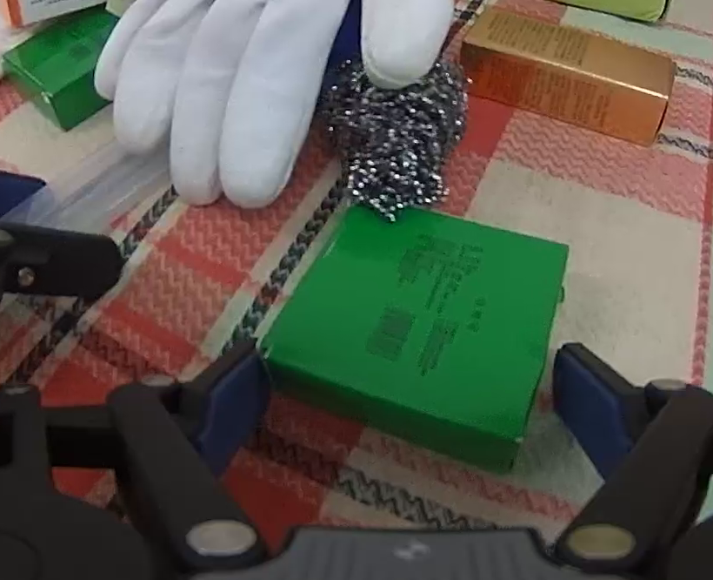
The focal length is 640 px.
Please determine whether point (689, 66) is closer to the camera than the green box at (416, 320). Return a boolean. false
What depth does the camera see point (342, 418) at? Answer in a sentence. From the viewpoint of this photo, point (342, 418) is 14.5 centimeters away.
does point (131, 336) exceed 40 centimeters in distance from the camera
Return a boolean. false
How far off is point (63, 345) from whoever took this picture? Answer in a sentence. In this image, the depth of point (63, 345) is roughly 17.4 centimeters.
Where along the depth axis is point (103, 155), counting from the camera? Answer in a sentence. Measured from the camera, point (103, 155) is 22.8 centimeters away.
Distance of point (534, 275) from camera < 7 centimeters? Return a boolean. false
